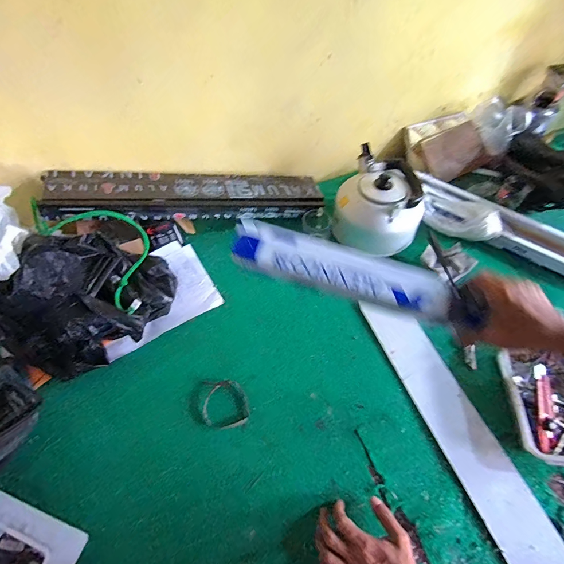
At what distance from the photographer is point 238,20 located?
2.079 feet

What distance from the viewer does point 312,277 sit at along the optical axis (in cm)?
45.7

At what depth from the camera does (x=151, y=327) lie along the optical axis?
76.3 centimetres

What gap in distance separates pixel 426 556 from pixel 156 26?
3.464 feet

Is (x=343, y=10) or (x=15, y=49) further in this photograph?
(x=343, y=10)

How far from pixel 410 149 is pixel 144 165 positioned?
774 mm

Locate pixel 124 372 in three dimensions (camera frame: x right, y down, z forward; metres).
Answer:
(-0.349, 0.199, 0.707)

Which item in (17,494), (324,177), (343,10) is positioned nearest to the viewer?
(17,494)

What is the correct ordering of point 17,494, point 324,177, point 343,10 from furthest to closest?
1. point 324,177
2. point 343,10
3. point 17,494

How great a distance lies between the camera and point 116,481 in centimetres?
58.0

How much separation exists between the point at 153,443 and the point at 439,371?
0.598 metres

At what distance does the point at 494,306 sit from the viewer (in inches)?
16.96

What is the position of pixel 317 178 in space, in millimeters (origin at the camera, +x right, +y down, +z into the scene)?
(114, -330, 1021)

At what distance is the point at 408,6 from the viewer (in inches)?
28.64

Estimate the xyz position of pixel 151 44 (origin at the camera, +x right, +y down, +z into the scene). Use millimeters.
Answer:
(-261, -476, 641)

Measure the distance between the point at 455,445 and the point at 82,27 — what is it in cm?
105.0

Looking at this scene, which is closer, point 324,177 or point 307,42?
point 307,42

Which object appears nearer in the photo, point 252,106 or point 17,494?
point 17,494

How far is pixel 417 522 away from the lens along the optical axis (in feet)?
1.777

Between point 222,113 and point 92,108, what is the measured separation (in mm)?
281

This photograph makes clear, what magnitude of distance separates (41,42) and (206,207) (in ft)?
1.379

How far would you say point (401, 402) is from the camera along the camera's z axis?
0.649 m

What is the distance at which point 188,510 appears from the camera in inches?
22.55
